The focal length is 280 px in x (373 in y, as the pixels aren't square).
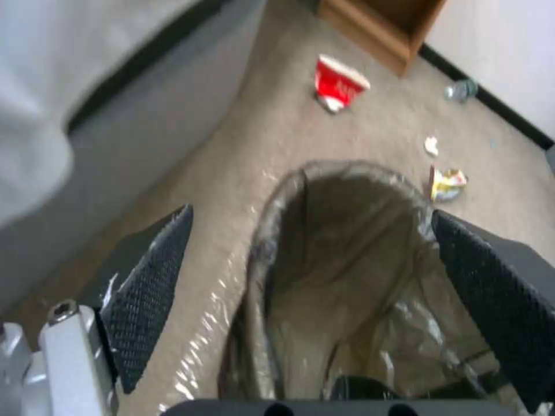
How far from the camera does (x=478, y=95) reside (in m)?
1.310

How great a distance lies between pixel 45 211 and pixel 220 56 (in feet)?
0.979

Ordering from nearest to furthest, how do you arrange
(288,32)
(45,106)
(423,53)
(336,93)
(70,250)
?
(45,106) → (70,250) → (336,93) → (288,32) → (423,53)

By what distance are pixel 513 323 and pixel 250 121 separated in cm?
59.8

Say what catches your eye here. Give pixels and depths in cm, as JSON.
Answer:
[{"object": "trash can", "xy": [347, 260], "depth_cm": 31.5}]

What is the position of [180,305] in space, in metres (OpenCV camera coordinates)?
(-0.135, 0.101, 0.395)

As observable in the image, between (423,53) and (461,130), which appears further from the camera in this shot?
(423,53)

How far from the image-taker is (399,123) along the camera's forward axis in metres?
0.909

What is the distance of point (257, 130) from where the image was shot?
2.079 ft

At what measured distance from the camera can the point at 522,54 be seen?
117.9 centimetres

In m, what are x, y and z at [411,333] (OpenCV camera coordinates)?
(0.144, 0.100, 0.302)

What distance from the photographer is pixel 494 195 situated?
0.929 m

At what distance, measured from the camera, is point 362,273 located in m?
0.319

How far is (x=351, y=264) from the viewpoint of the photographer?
0.317 metres

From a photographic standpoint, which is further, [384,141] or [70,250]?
[384,141]

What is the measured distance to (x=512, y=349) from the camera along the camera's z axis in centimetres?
8.1

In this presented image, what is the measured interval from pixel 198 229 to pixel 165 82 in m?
0.182

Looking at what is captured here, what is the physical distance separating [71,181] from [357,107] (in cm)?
75.4
